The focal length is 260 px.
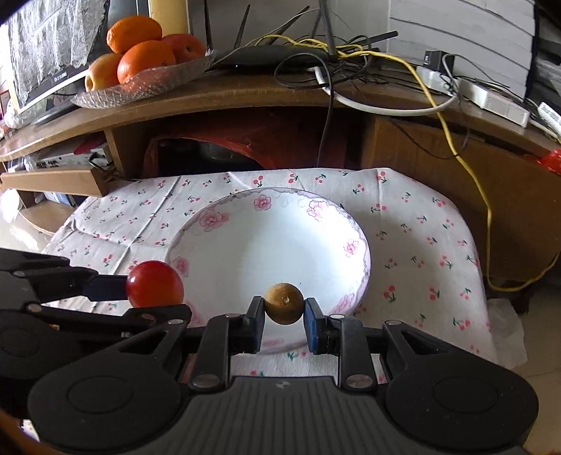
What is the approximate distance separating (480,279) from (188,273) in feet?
0.956

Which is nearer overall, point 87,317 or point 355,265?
point 87,317

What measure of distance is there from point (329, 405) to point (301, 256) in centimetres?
20.5

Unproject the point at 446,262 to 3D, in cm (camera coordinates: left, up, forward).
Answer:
(-17.2, -2.1, 23.4)

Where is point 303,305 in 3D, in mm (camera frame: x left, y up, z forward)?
(-11, -34, 140)

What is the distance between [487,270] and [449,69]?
0.325 metres

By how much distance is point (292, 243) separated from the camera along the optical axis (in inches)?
10.32

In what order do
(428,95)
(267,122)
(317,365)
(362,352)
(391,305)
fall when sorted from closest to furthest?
(362,352)
(317,365)
(391,305)
(428,95)
(267,122)

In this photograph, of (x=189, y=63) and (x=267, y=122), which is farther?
(x=267, y=122)

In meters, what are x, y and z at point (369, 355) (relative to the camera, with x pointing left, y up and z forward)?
(-0.026, -0.033, 0.069)

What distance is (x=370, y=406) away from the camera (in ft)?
0.154

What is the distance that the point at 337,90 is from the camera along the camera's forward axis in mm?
254

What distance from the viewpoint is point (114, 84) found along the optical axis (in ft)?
0.857

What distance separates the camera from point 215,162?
428 millimetres

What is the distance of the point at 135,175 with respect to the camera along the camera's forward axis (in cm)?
40.6

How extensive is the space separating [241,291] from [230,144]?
235 mm

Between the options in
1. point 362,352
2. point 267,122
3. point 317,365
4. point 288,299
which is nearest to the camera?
point 362,352

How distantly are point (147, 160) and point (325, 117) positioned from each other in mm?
333

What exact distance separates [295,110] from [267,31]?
11.03 inches

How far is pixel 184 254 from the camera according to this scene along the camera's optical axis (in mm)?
239

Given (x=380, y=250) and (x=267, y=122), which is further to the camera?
(x=267, y=122)

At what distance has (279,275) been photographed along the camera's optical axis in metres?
0.240

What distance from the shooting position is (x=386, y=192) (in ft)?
0.950
